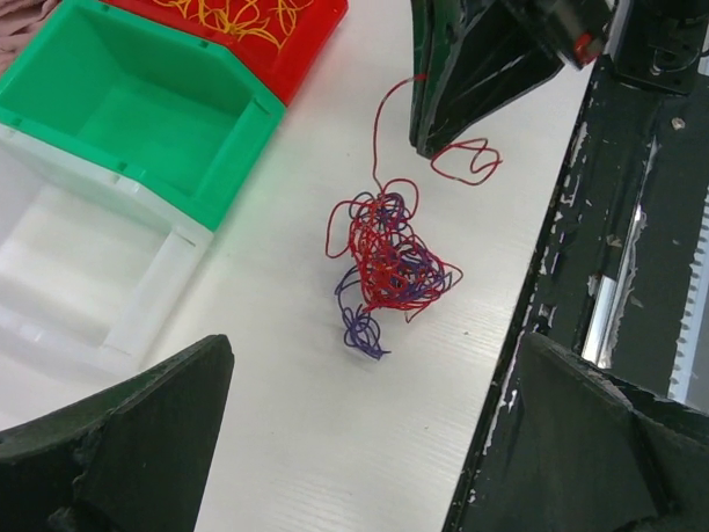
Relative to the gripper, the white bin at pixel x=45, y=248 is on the left.
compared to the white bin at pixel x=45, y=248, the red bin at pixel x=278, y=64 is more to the right in this shot.
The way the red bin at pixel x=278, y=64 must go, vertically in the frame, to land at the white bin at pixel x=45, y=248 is down.
